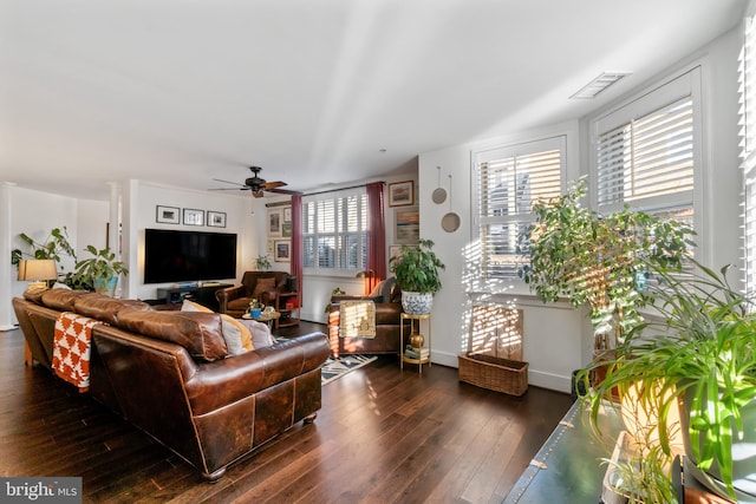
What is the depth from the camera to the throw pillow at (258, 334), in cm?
224.8
